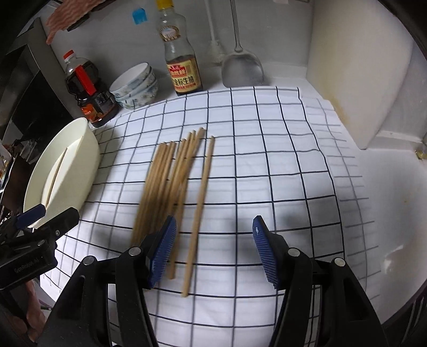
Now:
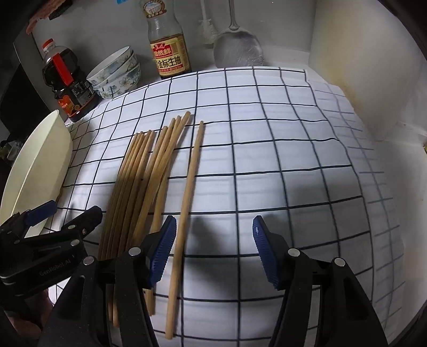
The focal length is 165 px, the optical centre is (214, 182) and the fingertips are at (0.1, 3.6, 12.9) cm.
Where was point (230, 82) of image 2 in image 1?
[235, 101]
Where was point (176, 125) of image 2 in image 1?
[192, 138]
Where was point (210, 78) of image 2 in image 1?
[218, 97]
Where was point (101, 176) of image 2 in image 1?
[131, 176]
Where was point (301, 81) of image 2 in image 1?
[294, 98]
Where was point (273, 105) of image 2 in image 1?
[269, 122]
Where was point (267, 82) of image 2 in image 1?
[265, 101]
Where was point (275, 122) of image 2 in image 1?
[269, 137]
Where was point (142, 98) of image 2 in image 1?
[162, 112]
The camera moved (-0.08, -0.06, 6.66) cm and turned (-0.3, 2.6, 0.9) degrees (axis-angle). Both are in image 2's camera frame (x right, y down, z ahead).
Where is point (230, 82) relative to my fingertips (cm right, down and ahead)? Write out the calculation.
Match in image 1: (235, 101)
Lens distortion: too large to triangulate
Depth by eye ≈ 22.8 cm
Right of the camera ≈ 2.6 cm
Down from the camera ≈ -15.9 cm
Offset = (right, down, depth) − fingertips = (2.6, -15.9, 22.8) − (0.1, 3.6, 12.9) = (2.5, -19.5, 9.9) cm
Between the fingers? no
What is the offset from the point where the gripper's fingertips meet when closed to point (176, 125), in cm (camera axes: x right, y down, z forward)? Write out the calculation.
Match in image 1: (192, 138)
Lens distortion: too large to triangulate
Depth by eye ≈ 20.4 cm
Right of the camera ≈ -5.1 cm
Down from the camera ≈ -7.5 cm
Offset = (right, down, depth) − fingertips = (-5.1, -7.5, 20.4) − (0.1, 3.6, 12.9) = (-5.2, -11.1, 7.5) cm
Between the fingers? no
